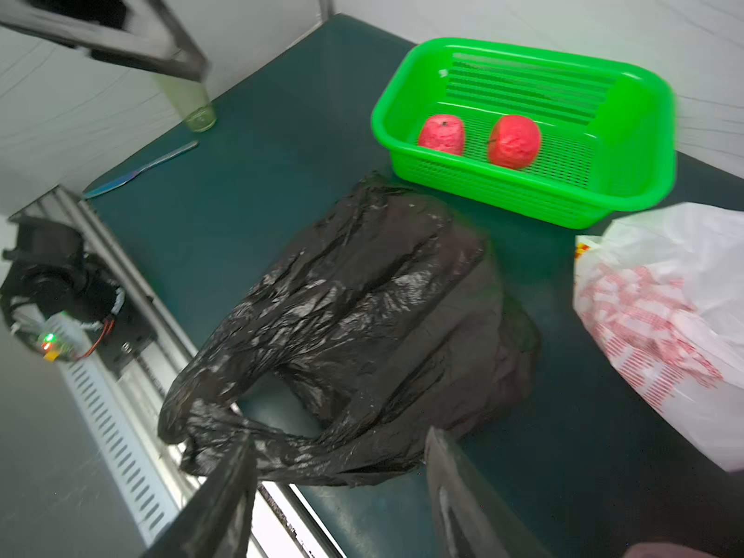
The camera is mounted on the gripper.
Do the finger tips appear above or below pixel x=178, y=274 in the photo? below
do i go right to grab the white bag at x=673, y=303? yes
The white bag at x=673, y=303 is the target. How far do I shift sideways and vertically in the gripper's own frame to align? 33.8 cm right, 7.5 cm down
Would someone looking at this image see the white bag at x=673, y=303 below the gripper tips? no
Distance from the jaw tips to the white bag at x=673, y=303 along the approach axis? 20.8 cm
